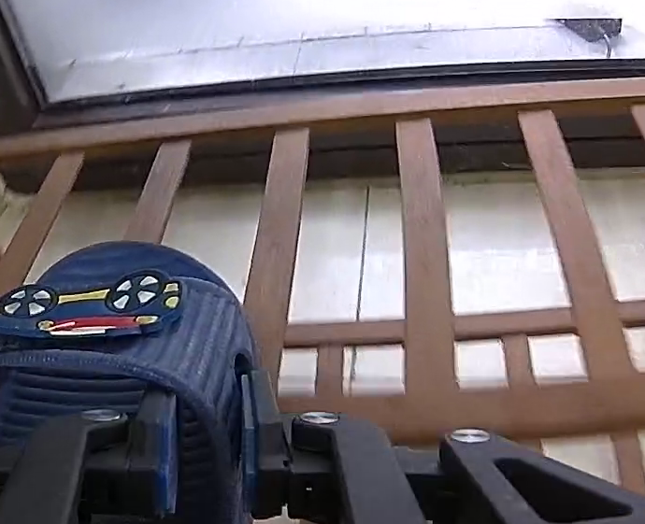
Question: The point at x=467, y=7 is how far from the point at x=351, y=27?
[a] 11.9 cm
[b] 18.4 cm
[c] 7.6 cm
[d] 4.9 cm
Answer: [a]

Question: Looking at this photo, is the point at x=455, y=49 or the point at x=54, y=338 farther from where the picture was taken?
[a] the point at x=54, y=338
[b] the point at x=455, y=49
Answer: [b]

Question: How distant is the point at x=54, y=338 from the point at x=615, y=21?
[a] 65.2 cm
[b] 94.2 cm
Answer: [a]

